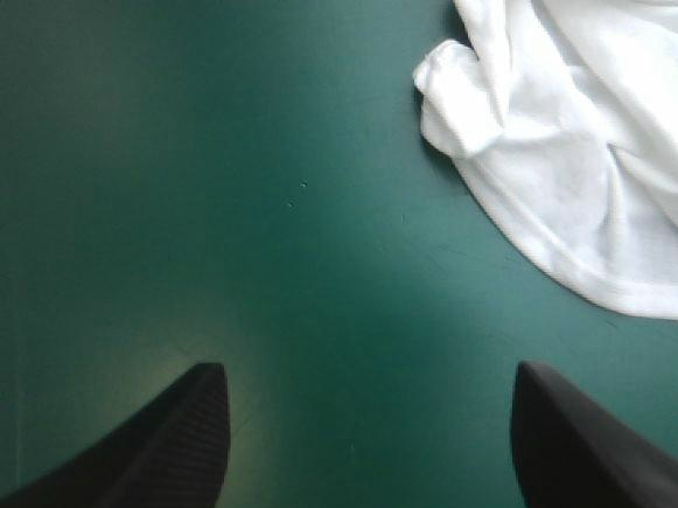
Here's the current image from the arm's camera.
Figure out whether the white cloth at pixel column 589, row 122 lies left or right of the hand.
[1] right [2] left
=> [1] right
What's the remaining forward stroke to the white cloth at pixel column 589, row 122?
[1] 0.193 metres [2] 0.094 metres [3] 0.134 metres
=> [1] 0.193 metres
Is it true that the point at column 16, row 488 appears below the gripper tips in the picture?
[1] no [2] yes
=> [2] yes
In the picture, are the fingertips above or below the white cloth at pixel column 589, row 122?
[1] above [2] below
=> [2] below
